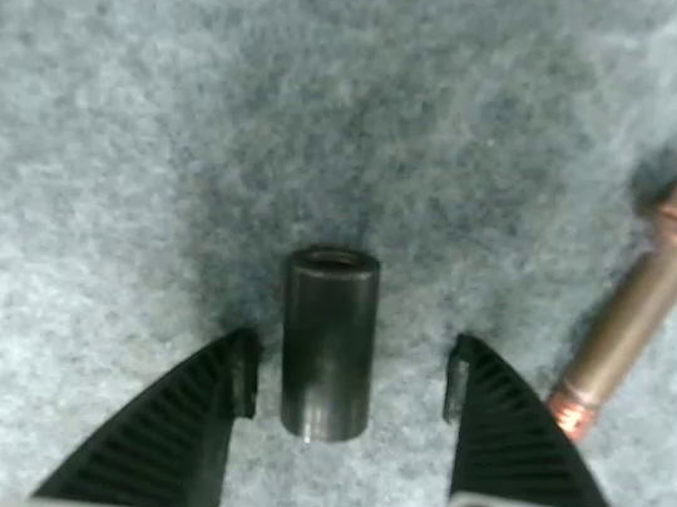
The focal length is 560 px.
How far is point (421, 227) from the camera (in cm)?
12.1
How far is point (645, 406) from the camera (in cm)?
13.2
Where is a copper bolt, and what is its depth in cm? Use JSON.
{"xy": [629, 322], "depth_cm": 12.0}
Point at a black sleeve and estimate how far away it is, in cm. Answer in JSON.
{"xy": [329, 341], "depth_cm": 11.6}
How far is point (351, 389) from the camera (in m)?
0.121
